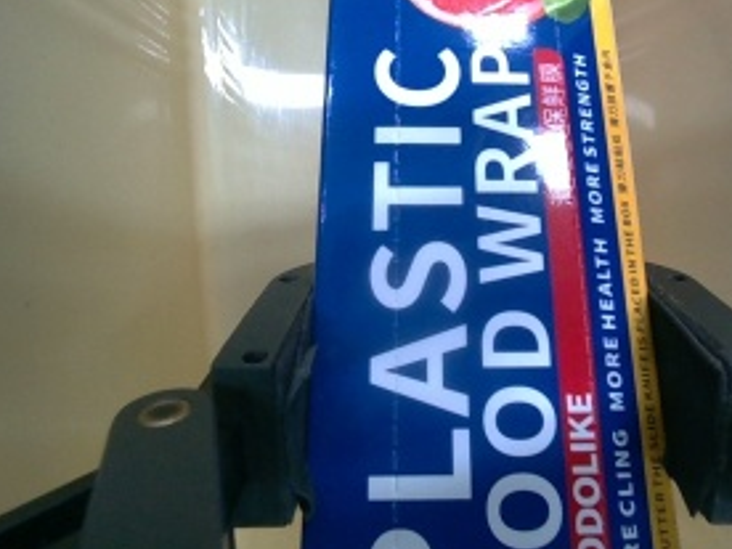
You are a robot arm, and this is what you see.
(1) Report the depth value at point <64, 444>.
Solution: 12.4 centimetres.
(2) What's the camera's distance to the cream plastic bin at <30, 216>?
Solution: 11.6 centimetres.
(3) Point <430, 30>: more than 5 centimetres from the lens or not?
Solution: Yes.
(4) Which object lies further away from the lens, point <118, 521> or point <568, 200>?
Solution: Point <568, 200>.
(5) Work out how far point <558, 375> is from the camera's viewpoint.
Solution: 8.3 centimetres.
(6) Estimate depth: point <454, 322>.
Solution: 8.5 centimetres.
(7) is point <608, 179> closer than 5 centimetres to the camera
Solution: No.
